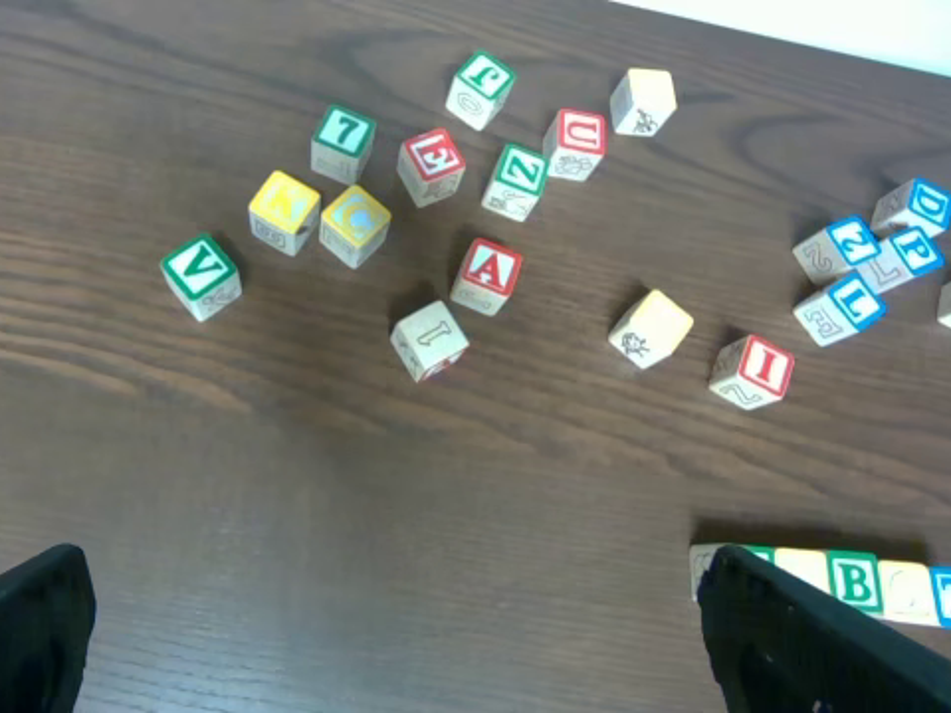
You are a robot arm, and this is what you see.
### Looking at the block seen at [428, 337], how wide is it?
Approximately 3.6 centimeters.

### Looking at the wooden cube seen at [644, 100], how wide is it?
Approximately 4.0 centimeters.

### What's the distance to the block seen at [428, 337] from the camera position?
Approximately 34.5 centimeters.

